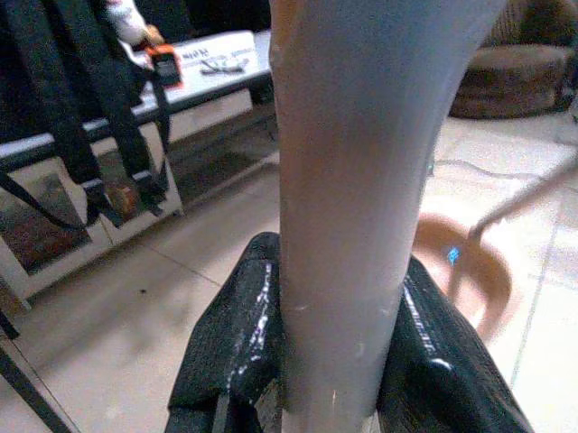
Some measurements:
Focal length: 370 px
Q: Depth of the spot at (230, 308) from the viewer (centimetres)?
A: 6.2 cm
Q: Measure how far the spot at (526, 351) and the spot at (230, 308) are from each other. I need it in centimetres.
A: 102.1 cm
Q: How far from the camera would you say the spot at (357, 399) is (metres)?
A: 0.068 m
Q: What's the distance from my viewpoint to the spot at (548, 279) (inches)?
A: 40.6 in
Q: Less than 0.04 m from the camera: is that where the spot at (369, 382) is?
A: nope
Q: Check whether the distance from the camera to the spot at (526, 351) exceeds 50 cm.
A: yep
